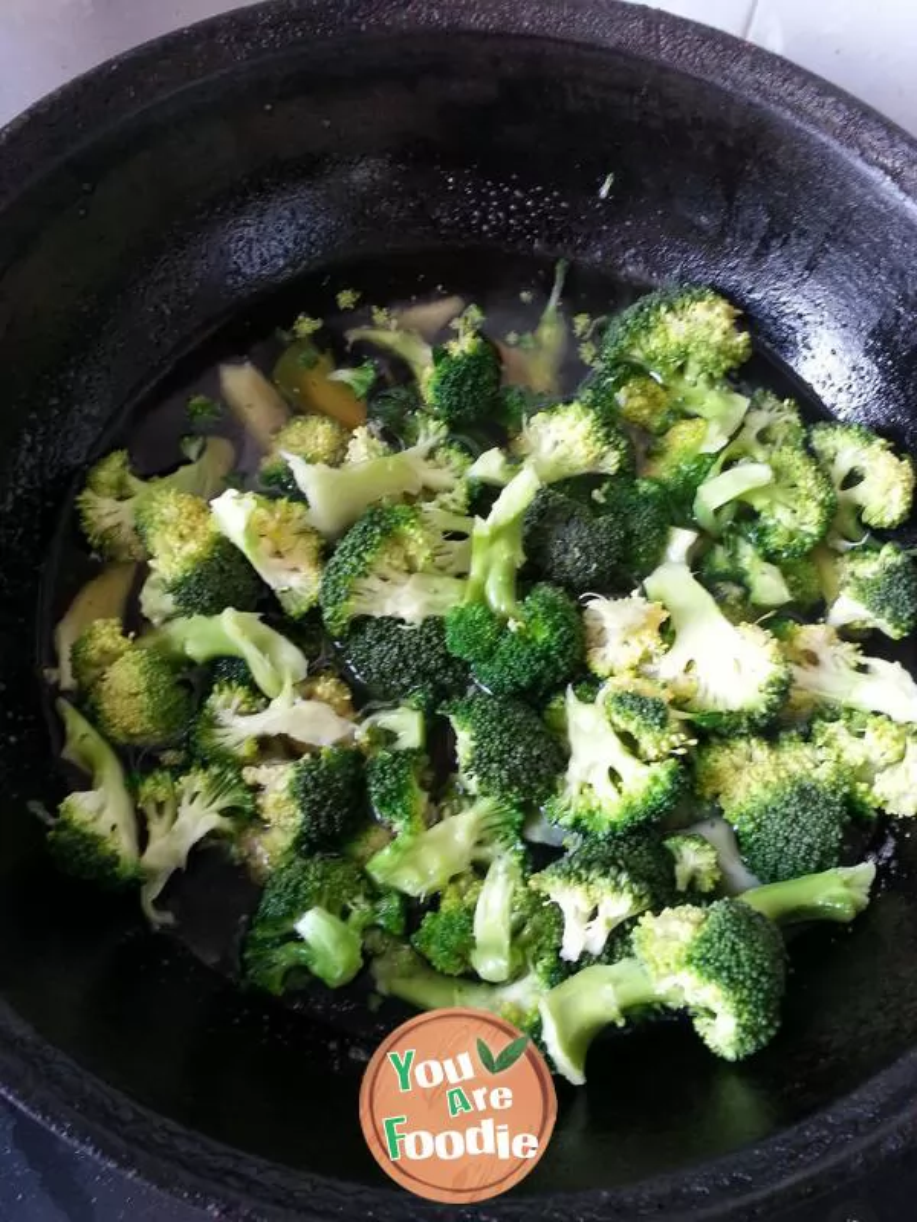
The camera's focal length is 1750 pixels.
Next: overall length of the pale green broccoli stalk at (95, 811). In inches, please. Roughly is fine. Answer: 2 inches
How long is the green broccoli at (676, 976)? In inches, please. Roughly is fine. Answer: 3 inches
What's the grasp width for the green broccoli at (676, 976)? In inches, please. Roughly is fine. Answer: 2 inches
Grasp planning: width of the pale green broccoli stalk at (95, 811)? In inches, please. Roughly is fine. Answer: 1 inch
Where along the depth axis is the broccoli floret at (511, 619), counting from the camera? In inches, please. Roughly is fine. Answer: 21 inches
